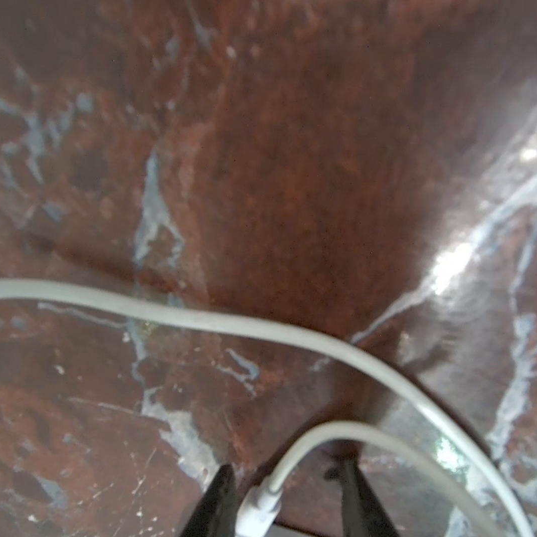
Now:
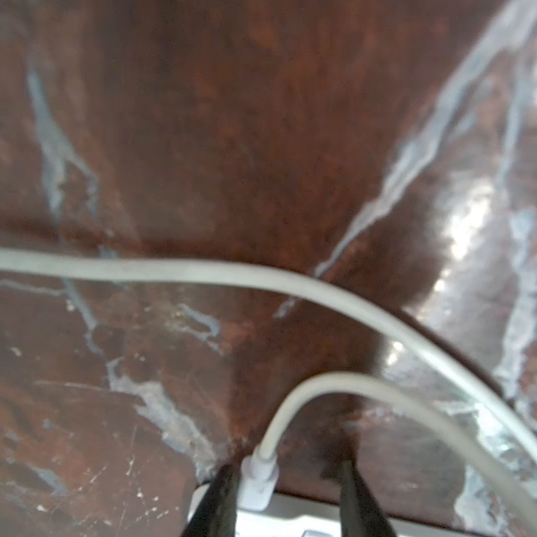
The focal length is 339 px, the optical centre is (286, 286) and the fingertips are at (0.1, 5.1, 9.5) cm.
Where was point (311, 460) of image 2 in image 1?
[313, 496]
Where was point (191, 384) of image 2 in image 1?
[219, 417]
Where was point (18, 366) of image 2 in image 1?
[57, 382]
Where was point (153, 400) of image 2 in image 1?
[179, 427]
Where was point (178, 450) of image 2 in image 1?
[190, 474]
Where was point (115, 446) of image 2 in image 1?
[129, 466]
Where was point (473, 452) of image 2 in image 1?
[459, 502]
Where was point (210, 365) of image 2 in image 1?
[241, 403]
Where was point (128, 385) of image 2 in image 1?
[159, 412]
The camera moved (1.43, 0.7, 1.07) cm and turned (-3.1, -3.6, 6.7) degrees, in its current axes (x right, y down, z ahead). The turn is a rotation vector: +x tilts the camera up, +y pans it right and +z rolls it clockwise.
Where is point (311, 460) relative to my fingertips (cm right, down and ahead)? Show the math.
In image 1: (313, 496)
Lens distortion: small
Corrected for the turn = (313, 496) rotated by (3.1, 3.6, -6.7) degrees = (356, 468)
Parallax in x = 356 − 311 = 45 px
Pixels from centre = 356 − 286 = 70 px
Depth = (focal length × move right − pixels from centre × move ahead) ÷ parallax = (339 × 1.43 − 70 × 1.07) ÷ 45 = (484.77 − 74.9) ÷ 45 = 409.87 ÷ 45 = 9.1 cm
Right of the camera ≈ 0.7 cm
Down from the camera ≈ 4.4 cm
Offset = (right, down, depth) − fingertips = (0.7, 4.4, 9.1) − (0.1, 5.1, 9.5) = (0.6, -0.7, -0.4) cm
Between the fingers? yes
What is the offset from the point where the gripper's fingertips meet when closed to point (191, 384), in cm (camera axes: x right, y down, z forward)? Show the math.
In image 1: (219, 417)
Lens distortion: small
Corrected for the turn = (219, 417) rotated by (3.1, 3.6, -6.7) degrees = (256, 401)
Parallax in x = 256 − 191 = 65 px
Pixels from centre = 256 − 286 = -30 px
Depth = (focal length × move right − pixels from centre × move ahead) ÷ parallax = (339 × 1.43 − (-30) × 1.07) ÷ 65 = (484.77 − (-32.1)) ÷ 65 = 516.87 ÷ 65 = 8.0 cm
Right of the camera ≈ -2.2 cm
Down from the camera ≈ 2.1 cm
Offset = (right, down, depth) − fingertips = (-2.2, 2.1, 8.0) − (0.1, 5.1, 9.5) = (-2.3, -3.0, -1.5) cm
Between the fingers? no
